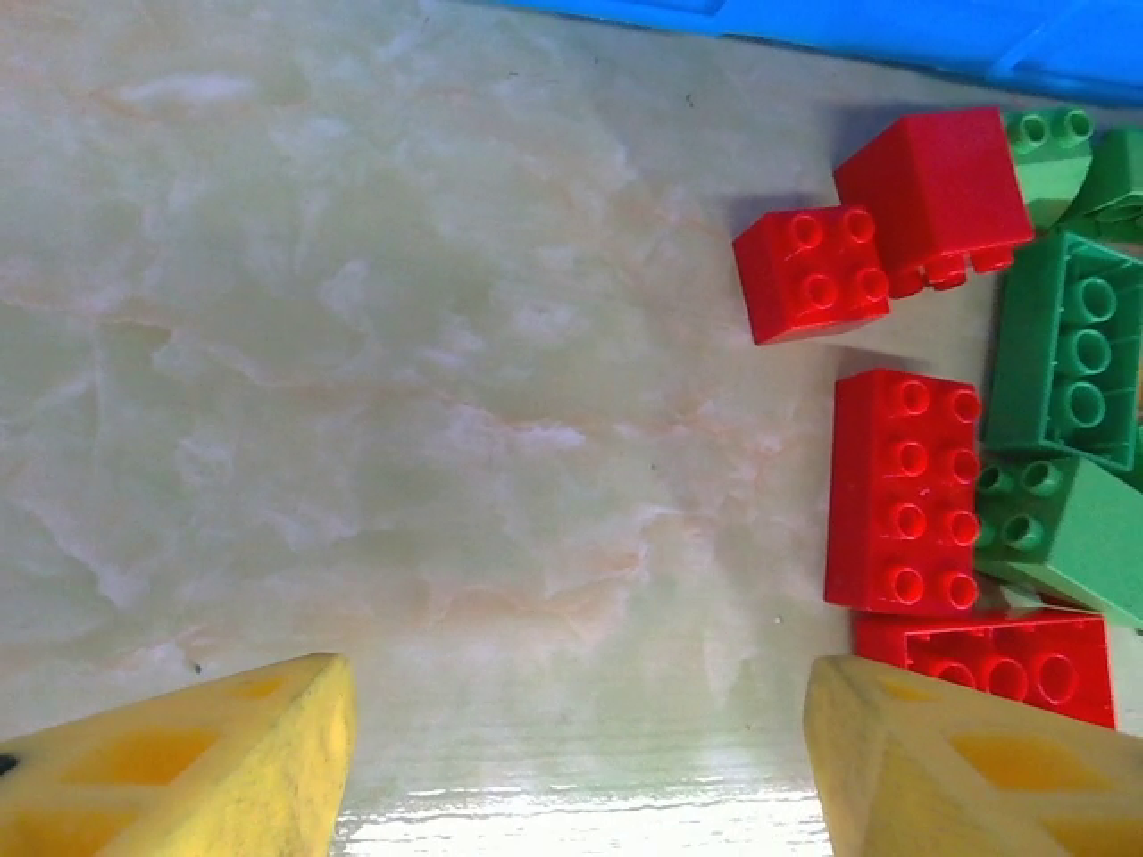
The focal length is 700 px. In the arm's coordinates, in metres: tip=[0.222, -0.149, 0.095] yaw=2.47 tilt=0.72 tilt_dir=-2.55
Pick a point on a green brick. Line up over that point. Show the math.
Green brick: at (1065, 366)
Going straight down, the gripper lands at: (495, 600)
Gap right in the image: about 0.158 m
Gap up in the image: about 0.066 m
Image right, in the arm's axes = (cos(yaw), sin(yaw)) = (cos(2.47), sin(2.47)) = (-0.783, 0.622)
Image up, in the arm's axes = (-sin(yaw), cos(yaw)) = (-0.622, -0.783)
Move = gap right * image right + gap up * image up = 0.158 * (-0.783, 0.622) + 0.066 * (-0.622, -0.783) = (-0.165, 0.047) m
Target = tip + move = (0.222, -0.149) + (-0.165, 0.047) = (0.057, -0.102) m
Length of the move = sqrt((-0.165)^2 + 0.047^2) = 0.172 m
Lined up to begin with (within 0.02 m)? 0.172 >= 0.02, so no
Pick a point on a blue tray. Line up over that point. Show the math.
Blue tray: at (1068, 49)
Going straight down, the gripper lands at: (495, 600)
Gap right in the image: about 0.147 m
Gap up in the image: about 0.150 m
Image right, in the arm's axes = (cos(yaw), sin(yaw)) = (cos(2.47), sin(2.47)) = (-0.783, 0.622)
Image up, in the arm's axes = (-sin(yaw), cos(yaw)) = (-0.622, -0.783)
Move = gap right * image right + gap up * image up = 0.147 * (-0.783, 0.622) + 0.150 * (-0.622, -0.783) = (-0.208, -0.026) m
Target = tip + move = (0.222, -0.149) + (-0.208, -0.026) = (0.014, -0.175) m
Length of the move = sqrt((-0.208)^2 + (-0.026)^2) = 0.210 m
Lined up to begin with (within 0.02 m)? 0.210 >= 0.02, so no
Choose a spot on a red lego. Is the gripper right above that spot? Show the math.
Red lego: at (811, 275)
Going straight down, the gripper lands at: (495, 600)
Gap right in the image: about 0.075 m
Gap up in the image: about 0.083 m
Image right, in the arm's axes = (cos(yaw), sin(yaw)) = (cos(2.47), sin(2.47)) = (-0.783, 0.622)
Image up, in the arm's axes = (-sin(yaw), cos(yaw)) = (-0.622, -0.783)
Move = gap right * image right + gap up * image up = 0.075 * (-0.783, 0.622) + 0.083 * (-0.622, -0.783) = (-0.110, -0.018) m
Target = tip + move = (0.222, -0.149) + (-0.110, -0.018) = (0.112, -0.167) m
Length of the move = sqrt((-0.110)^2 + (-0.018)^2) = 0.111 m
Lined up (within 0.02 m)? 0.111 >= 0.02, so no
